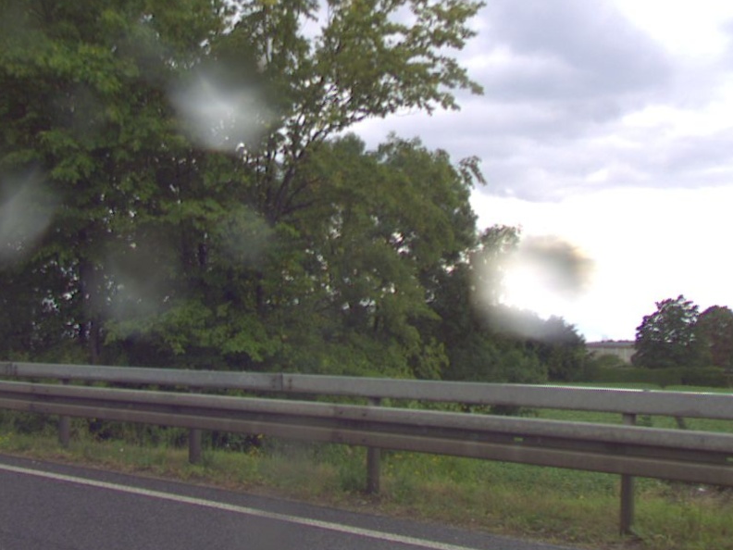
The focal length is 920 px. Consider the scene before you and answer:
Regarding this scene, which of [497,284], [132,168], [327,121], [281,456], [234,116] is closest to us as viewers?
[327,121]

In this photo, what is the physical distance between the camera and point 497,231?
3258 cm

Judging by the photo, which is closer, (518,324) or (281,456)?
(281,456)

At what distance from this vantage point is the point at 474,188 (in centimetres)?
1437

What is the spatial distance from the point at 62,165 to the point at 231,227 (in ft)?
8.17

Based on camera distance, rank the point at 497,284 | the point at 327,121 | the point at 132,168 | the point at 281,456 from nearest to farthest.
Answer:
the point at 327,121, the point at 281,456, the point at 132,168, the point at 497,284

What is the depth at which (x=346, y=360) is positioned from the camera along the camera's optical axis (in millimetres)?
14588

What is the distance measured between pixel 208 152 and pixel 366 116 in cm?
262

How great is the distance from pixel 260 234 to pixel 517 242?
21545 millimetres

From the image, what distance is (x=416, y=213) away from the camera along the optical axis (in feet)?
45.3

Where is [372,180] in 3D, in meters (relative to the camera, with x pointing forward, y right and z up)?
(13.27, 0.07, 1.31)

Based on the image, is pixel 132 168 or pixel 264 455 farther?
pixel 132 168

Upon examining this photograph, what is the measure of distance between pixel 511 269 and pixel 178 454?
67.5 feet

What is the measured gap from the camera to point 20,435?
10640 mm

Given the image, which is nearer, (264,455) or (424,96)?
(264,455)

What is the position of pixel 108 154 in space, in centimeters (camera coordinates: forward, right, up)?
(1283, -366, 168)

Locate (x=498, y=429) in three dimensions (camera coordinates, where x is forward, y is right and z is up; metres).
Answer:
(6.66, 0.90, -1.04)

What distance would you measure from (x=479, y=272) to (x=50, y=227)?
786 inches

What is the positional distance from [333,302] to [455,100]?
3.76 m

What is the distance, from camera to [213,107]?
535 inches

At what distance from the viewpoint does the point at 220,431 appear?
8034 millimetres

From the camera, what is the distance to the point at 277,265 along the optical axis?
12992 millimetres

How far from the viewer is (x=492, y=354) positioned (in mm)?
32464
